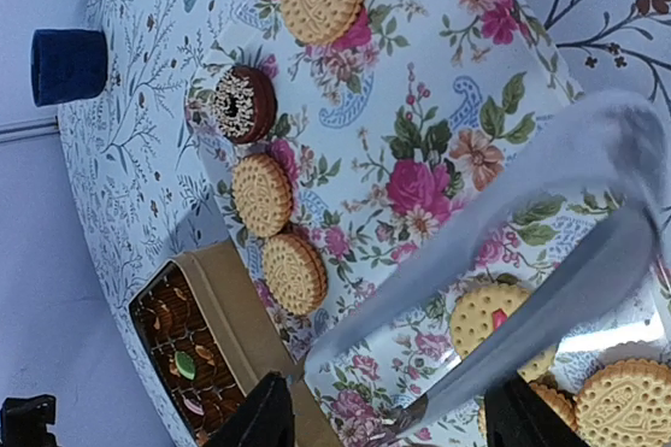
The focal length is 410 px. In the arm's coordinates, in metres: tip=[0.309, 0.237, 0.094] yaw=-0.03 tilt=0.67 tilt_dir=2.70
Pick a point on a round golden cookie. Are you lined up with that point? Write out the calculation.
Round golden cookie: pixel (631, 404)
Going straight down, the gripper lands at: (505, 275)
Offset right in the image ≈ 0.063 m
Offset up in the image ≈ -0.041 m
Image right, in the arm's axes = (cos(yaw), sin(yaw)) = (cos(-0.03), sin(-0.03)) = (1.000, -0.030)
Image up, in the arm's axes = (-sin(yaw), cos(yaw)) = (0.030, 1.000)
Move = offset right × image right + offset up × image up = 0.063 × (1.000, -0.030) + (-0.041) × (0.030, 1.000) = (0.062, -0.043) m
Goal = tip + move = (0.309, 0.237) + (0.062, -0.043) = (0.371, 0.194) m
Distance to move = √(0.062² + (-0.043)²) = 0.075 m
Lined up (within 0.02 m)? 0.075 ≥ 0.02, so no
